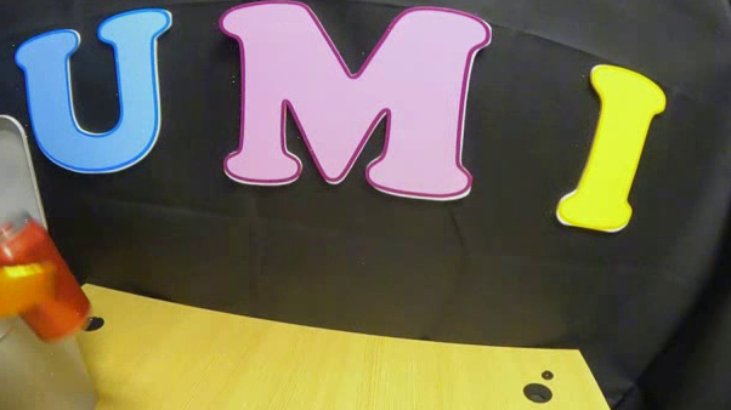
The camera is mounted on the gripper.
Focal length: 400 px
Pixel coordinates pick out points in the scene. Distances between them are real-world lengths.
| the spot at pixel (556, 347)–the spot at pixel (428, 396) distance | 34.0 centimeters. |
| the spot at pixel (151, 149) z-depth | 55.2 centimeters. |
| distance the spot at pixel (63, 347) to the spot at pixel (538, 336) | 81.3 centimeters. |
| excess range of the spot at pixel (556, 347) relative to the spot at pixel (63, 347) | 34.9 centimeters. |
